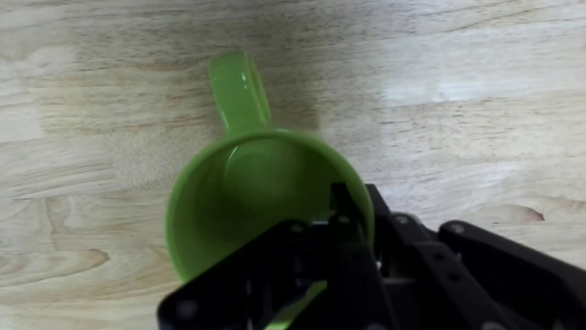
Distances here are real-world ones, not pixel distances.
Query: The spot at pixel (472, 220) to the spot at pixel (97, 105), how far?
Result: I get 32.2 cm.
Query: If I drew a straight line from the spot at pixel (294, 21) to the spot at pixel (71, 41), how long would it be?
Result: About 17.8 cm, straight-line.
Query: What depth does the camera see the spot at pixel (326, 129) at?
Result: It's roughly 26.9 cm from the lens.
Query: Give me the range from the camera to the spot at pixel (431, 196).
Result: The depth is 27.4 cm.
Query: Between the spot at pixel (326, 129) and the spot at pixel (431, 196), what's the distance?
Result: It's about 10.2 cm.
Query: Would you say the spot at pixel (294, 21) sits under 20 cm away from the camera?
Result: No.
